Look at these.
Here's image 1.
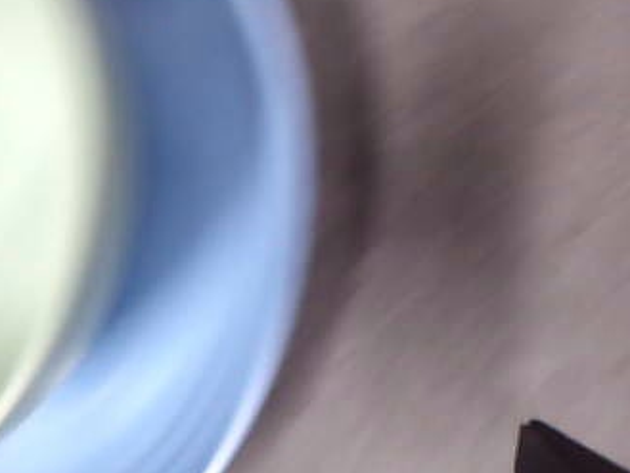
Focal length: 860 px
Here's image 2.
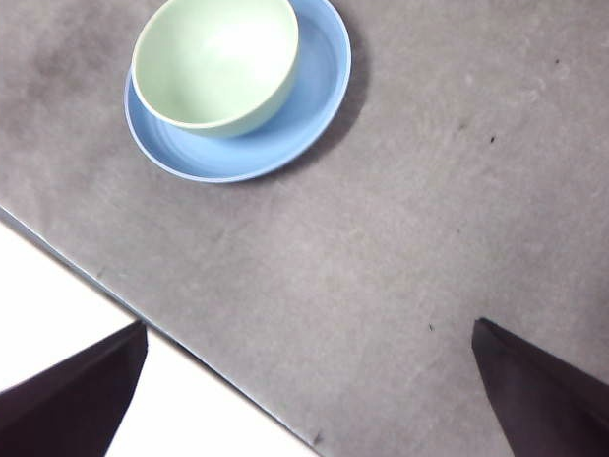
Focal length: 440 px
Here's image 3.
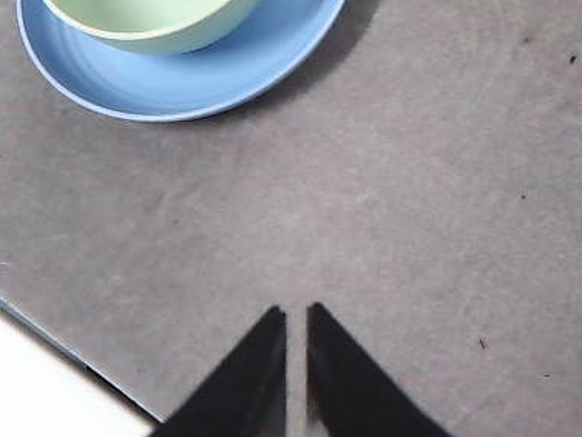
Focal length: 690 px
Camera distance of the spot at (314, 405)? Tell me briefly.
Its depth is about 110 mm.
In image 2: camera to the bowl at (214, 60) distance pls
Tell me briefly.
About 401 mm.
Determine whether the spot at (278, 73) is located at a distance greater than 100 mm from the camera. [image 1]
Yes.
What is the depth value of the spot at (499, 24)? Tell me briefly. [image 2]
It's 363 mm away.
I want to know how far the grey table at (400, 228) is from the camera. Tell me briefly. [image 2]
Roughly 330 mm from the viewpoint.
